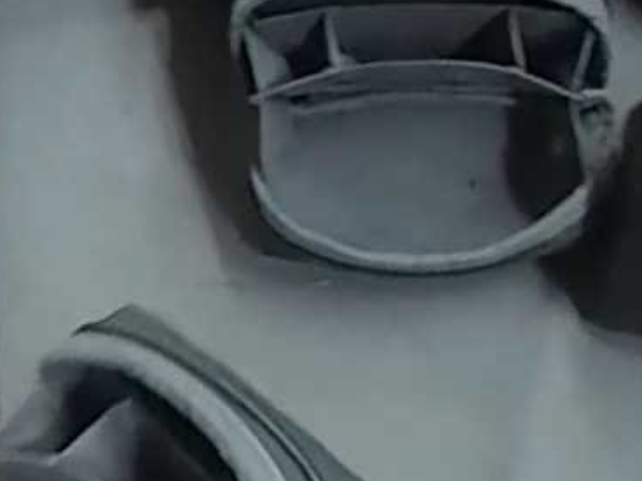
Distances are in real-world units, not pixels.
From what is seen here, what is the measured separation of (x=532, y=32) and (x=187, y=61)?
0.650 feet

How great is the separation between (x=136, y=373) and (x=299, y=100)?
217 mm

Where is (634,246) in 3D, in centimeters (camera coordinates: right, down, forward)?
(13.2, 0.3, 44.6)

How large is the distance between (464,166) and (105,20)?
9.25 inches

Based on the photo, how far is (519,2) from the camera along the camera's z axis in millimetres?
448

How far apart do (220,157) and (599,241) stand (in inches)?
7.59

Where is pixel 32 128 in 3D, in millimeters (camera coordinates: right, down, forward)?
(-152, -60, 576)

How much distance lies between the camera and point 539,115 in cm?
50.1

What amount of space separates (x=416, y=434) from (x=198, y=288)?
0.122m

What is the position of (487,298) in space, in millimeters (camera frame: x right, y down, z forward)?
(77, 27, 494)

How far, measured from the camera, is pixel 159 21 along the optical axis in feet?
1.989

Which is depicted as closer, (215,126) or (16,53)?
(215,126)

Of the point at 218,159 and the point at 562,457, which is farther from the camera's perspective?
the point at 218,159

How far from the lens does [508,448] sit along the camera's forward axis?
48.0 centimetres

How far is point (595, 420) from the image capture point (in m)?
0.474

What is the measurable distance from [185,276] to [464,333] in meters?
0.134

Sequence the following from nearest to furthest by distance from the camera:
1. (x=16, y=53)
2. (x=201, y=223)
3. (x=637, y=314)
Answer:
1. (x=637, y=314)
2. (x=201, y=223)
3. (x=16, y=53)

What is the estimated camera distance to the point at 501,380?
0.487 metres

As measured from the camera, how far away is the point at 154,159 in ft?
1.806

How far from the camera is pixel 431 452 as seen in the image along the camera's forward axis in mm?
486

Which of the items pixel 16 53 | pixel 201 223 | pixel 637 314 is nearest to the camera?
pixel 637 314

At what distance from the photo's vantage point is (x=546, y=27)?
47.1cm
